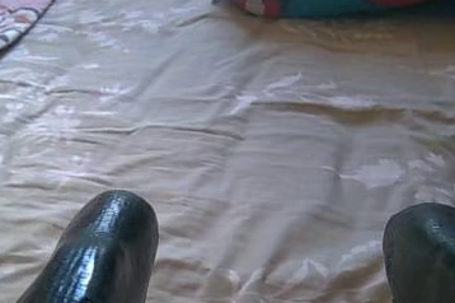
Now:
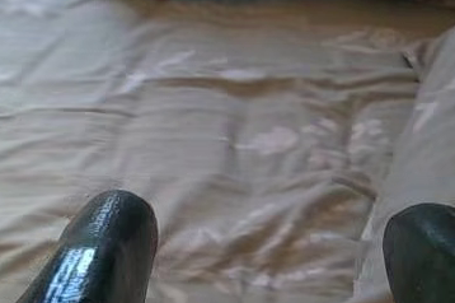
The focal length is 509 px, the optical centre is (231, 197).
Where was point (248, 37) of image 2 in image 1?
[356, 63]
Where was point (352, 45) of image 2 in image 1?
out of view
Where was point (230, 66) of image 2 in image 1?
[338, 93]
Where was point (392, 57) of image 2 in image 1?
out of view
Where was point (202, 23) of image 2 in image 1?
[311, 46]
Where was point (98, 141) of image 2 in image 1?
[208, 162]
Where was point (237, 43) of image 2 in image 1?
[344, 69]
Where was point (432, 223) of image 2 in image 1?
on the gripper
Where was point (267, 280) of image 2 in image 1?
out of view
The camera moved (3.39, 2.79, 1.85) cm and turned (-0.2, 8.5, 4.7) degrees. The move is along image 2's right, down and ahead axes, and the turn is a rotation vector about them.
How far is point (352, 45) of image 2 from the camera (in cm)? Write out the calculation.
In image 1: out of view, so can't triangulate
Depth ≈ 81.9 cm
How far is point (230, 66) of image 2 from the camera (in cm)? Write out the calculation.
In image 1: (338, 93)
Lens distortion: small
Without the rotation = (338, 93) rotated by (0.2, -8.5, -4.7) degrees = (252, 88)
Shift in x = 252 − 230 = 22 px
Pixels from centre = 252 − 231 = 21 px
Depth = (focal length × move right − pixels from centre × move ahead) / shift = (509 × 3.39 − 21 × 1.85) / 22 = (1725.51 − 38.85) / 22 = 1686.66 / 22 = 76.7 cm
